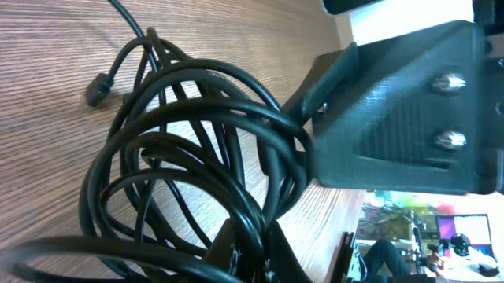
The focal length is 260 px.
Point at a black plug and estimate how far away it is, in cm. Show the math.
Pixel: (98, 87)
Endpoints: (86, 101), (108, 80)
Size in the image = √((108 − 86)² + (101 − 80)²) = 30 px
Actual size ≈ 1.9 cm
Distance = focal length × actual size ÷ size in the image = 260 × 1.9 ÷ 30 = 16.5 cm
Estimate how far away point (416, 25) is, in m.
0.12
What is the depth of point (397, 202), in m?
2.31
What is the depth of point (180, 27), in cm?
24.1
